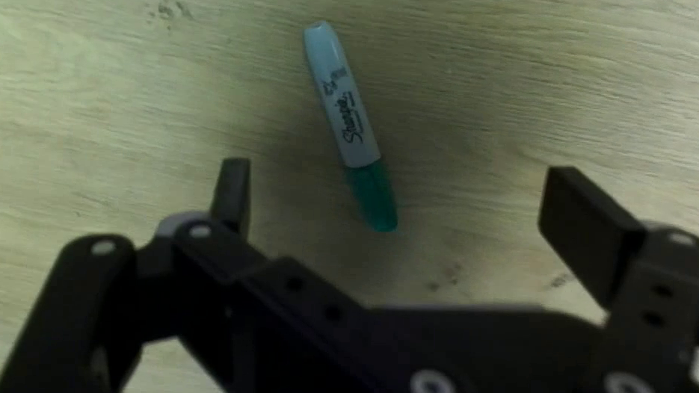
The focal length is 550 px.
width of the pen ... 21mm
